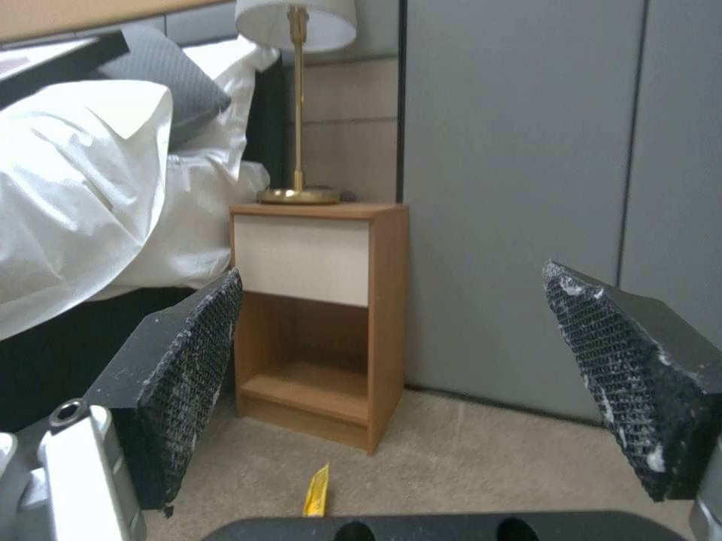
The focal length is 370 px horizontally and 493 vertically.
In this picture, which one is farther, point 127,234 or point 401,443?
point 401,443

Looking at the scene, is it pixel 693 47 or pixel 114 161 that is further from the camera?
pixel 693 47

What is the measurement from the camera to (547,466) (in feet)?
2.73

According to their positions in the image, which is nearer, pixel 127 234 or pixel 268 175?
pixel 127 234

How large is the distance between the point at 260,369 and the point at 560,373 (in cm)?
83.6

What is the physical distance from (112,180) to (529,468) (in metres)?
0.93

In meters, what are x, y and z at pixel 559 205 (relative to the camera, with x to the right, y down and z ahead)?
(0.509, -0.131, 0.934)

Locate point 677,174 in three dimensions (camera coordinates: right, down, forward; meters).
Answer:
(0.743, -0.176, 0.850)

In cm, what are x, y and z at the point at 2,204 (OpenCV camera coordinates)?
(-44.7, -6.5, 44.9)

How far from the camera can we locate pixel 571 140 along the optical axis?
0.91 meters

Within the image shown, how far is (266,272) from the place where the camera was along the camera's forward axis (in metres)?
0.86

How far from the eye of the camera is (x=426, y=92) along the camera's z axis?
3.266 feet

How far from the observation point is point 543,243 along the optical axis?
0.96 m

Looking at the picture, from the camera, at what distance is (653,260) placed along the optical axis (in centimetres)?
88.8

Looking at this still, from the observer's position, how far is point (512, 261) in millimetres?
987

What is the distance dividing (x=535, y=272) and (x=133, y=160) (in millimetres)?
932

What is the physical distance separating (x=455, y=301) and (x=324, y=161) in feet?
1.63

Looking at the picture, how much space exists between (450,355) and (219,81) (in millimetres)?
849

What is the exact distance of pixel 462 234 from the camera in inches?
39.97

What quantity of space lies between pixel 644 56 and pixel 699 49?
10.3 centimetres

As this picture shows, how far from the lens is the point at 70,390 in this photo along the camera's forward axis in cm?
63.4
